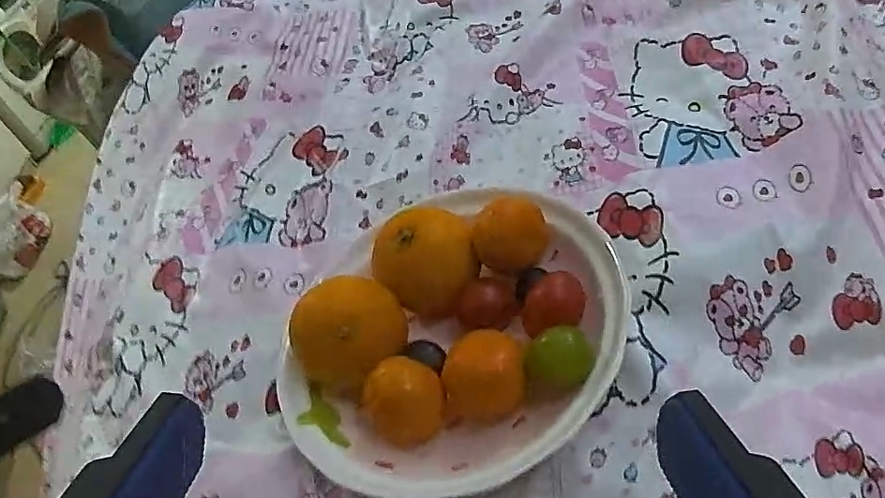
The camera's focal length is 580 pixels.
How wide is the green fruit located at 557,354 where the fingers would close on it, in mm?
About 33 millimeters across.
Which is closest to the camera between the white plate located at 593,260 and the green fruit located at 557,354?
It looks like the green fruit is nearer.
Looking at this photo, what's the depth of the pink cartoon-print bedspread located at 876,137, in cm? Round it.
It's roughly 26 centimeters from the lens.
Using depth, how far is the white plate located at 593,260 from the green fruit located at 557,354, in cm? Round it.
Somewhere around 7 centimeters.
